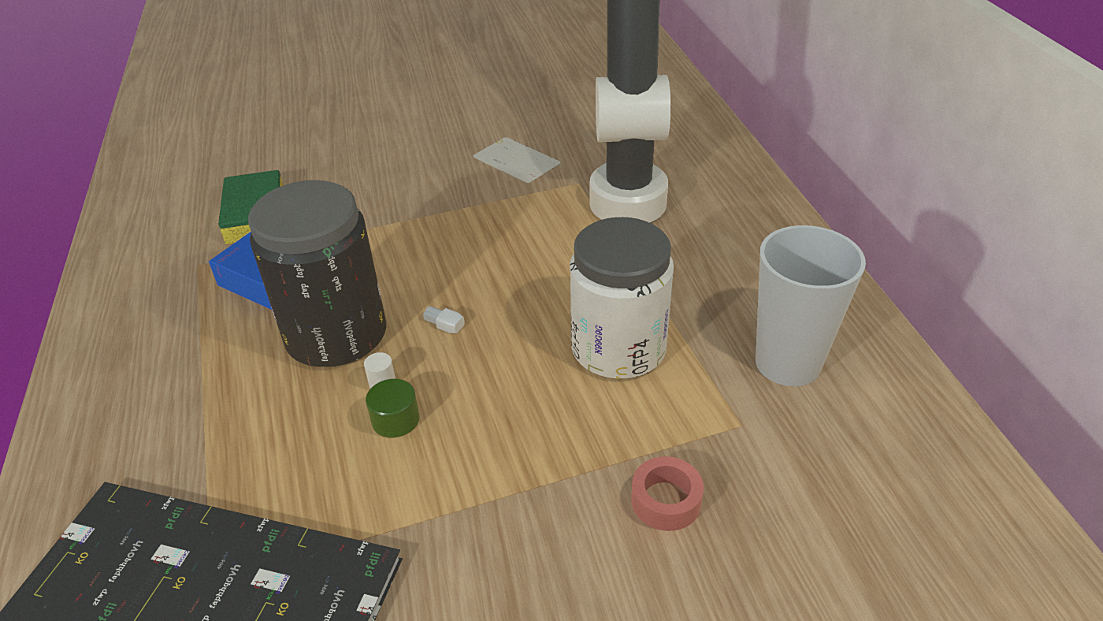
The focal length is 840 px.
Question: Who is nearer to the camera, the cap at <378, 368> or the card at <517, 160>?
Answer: The cap

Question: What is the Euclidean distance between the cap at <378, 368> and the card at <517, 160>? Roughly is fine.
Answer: 0.36 meters

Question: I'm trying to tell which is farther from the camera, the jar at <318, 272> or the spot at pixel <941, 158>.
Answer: The spot at pixel <941, 158>

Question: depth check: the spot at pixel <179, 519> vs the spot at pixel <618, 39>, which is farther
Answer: The spot at pixel <618, 39>

